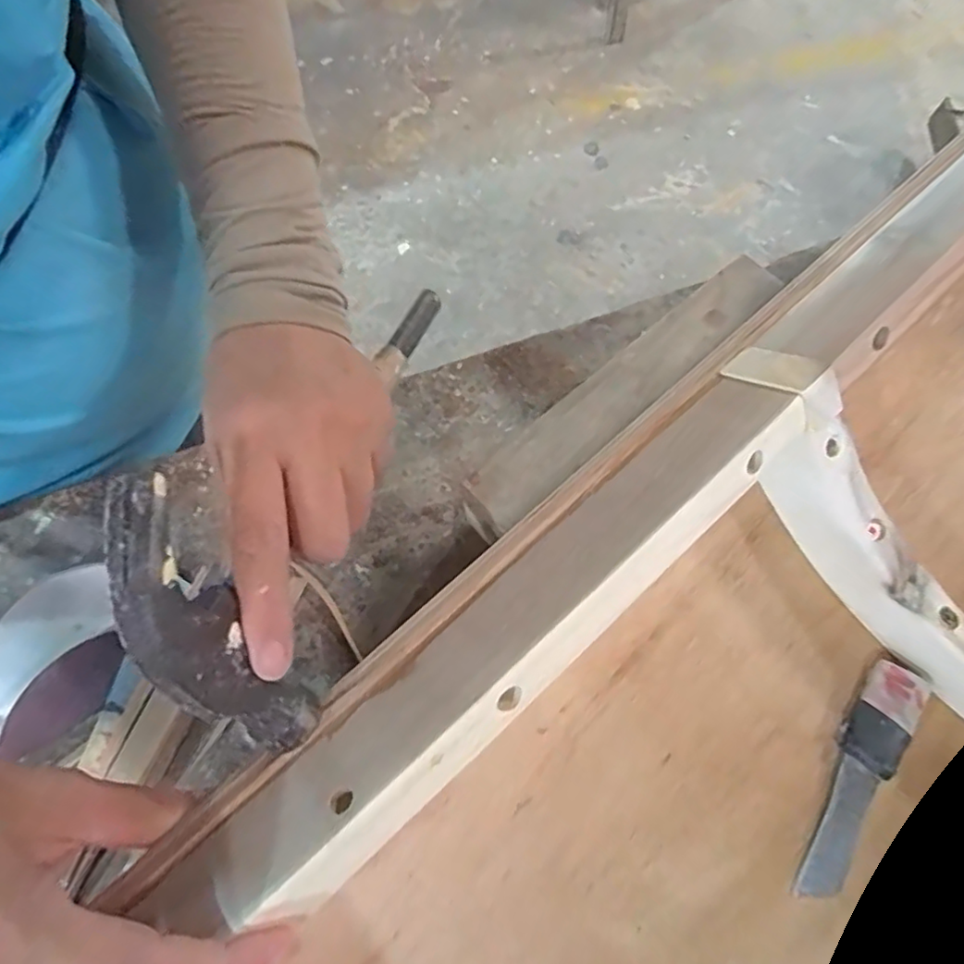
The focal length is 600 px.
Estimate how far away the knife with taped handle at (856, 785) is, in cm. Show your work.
Opposite edges: (906, 667), (799, 896)
Actual span ≈ 11.8 cm
Span in pixels = √((906 - 799)² + (896 - 667)²) = 253 px
Depth = focal length × actual span / span in pixels = 600 × 11.8 / 253 = 28.0 cm
